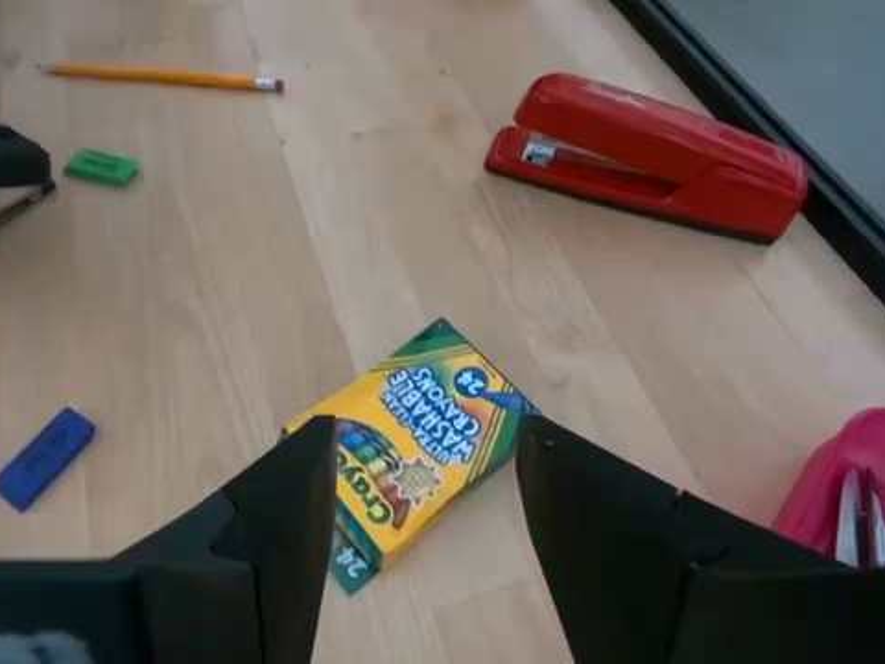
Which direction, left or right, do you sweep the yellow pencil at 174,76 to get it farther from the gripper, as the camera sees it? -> Left.
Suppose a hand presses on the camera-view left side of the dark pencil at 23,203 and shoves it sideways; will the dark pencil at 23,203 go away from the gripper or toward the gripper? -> Toward the gripper.
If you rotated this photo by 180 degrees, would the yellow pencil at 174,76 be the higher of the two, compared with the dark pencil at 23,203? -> No.
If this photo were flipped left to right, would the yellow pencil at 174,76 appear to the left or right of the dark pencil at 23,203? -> Left.
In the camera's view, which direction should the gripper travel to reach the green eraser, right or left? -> Left.
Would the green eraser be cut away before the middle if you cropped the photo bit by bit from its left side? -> Yes.
